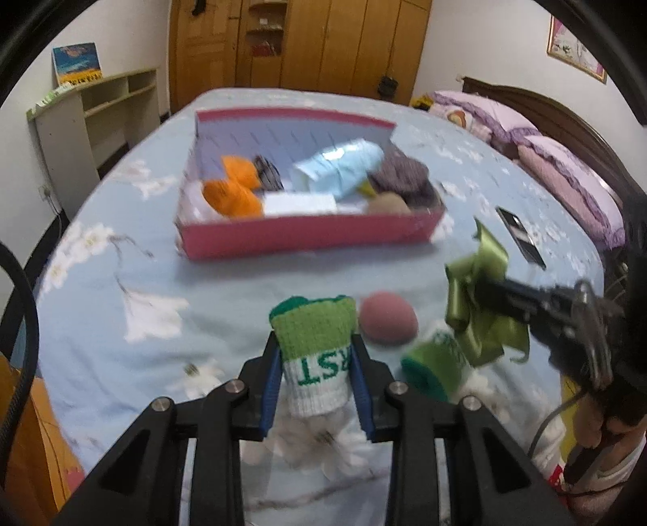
Estimate depth: the pink box at pixel (307,235). Answer in inches.
Roughly 8.6 inches.
Of the pink sponge at pixel (387,319) and pixel (117,186), which has the smaller depth?
The pink sponge at pixel (387,319).
Depth to pixel (379,464), please. Answer in inches.
Roughly 4.7 inches.
Find the distance between pixel (330,439) and pixel (379,464). Answer in inches.
Roughly 1.4 inches.
i need the depth for pixel (500,136)
Answer in inches.
Roughly 34.1 inches.
